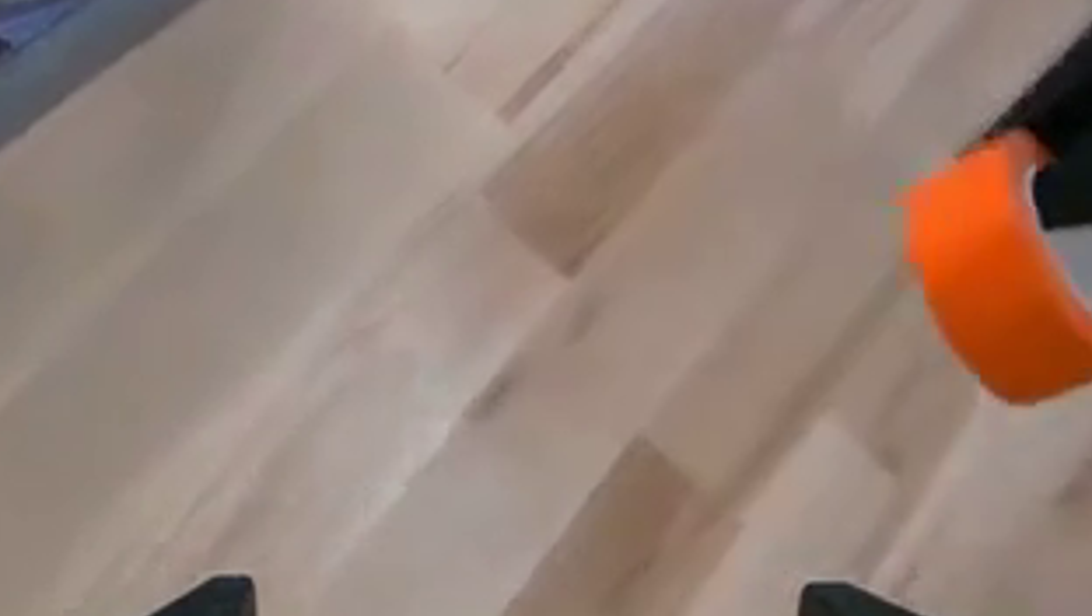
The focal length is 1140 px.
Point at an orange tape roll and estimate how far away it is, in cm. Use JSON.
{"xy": [1030, 288], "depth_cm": 24.3}
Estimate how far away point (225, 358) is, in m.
0.301
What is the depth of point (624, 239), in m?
0.343
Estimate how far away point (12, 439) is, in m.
0.281
